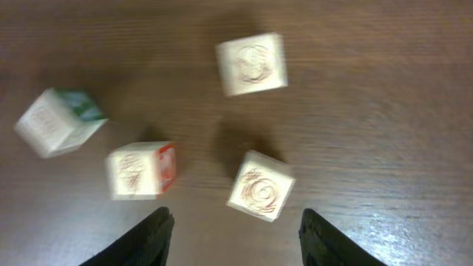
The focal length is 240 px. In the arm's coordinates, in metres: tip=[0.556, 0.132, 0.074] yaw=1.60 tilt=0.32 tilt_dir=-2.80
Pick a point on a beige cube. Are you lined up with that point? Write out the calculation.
Beige cube: at (264, 181)
Spot straight below the gripper: (242, 180)
Offset right in the picture ~ 0.014 m
Offset up in the picture ~ 0.000 m
Picture right, in the arm's axes = (cos(yaw), sin(yaw)) = (cos(1.60), sin(1.60)) = (-0.029, 1.000)
Picture up, in the arm's axes = (-sin(yaw), cos(yaw)) = (-1.000, -0.029)
Move = offset right * picture right + offset up * picture up = 0.014 * (-0.029, 1.000) + 0.000 * (-1.000, -0.029) = (0.000, 0.014) m
Goal = tip + move = (0.556, 0.132) + (0.000, 0.014) = (0.556, 0.146) m
Distance to move = sqrt(0.000**2 + 0.014**2) = 0.014 m
Lined up (within 0.02 m)? 0.014 < 0.02, so yes
